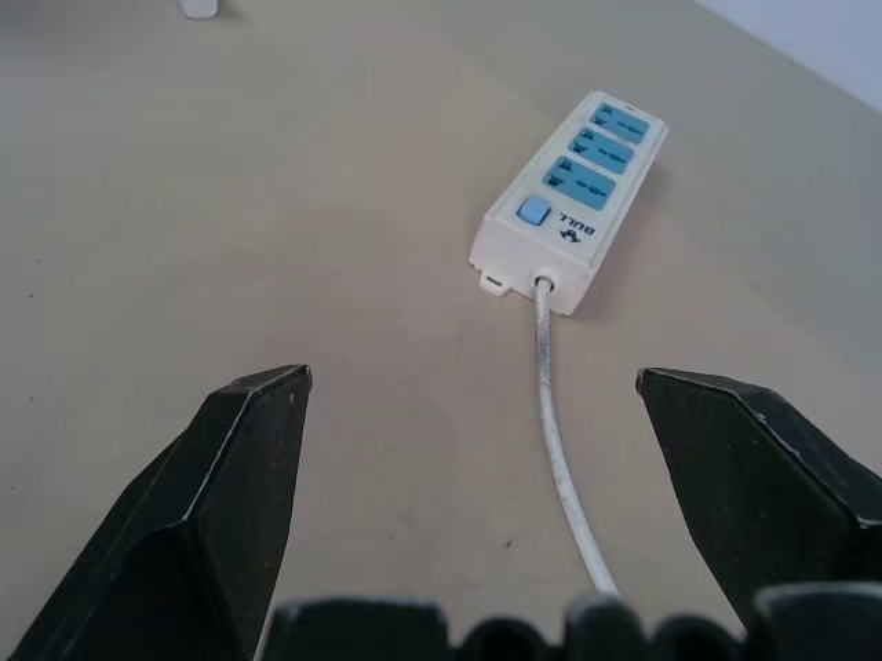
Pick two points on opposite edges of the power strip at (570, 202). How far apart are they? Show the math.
Real span ≈ 5.1 cm
Edges: (517, 176), (618, 227)
Span in pixels = √((618 − 517)² + (227 − 176)²) = 113 px
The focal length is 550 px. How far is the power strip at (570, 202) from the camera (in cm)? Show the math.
Depth = focal length × real span / span in pixels = 550 × 5.1 / 113 = 24.8 cm
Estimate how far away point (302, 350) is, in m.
0.21
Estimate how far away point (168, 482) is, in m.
0.06
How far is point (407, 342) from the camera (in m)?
0.23
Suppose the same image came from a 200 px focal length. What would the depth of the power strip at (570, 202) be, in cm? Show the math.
Depth = focal length × real span / span in pixels = 200 × 5.1 / 113 = 9.0 cm
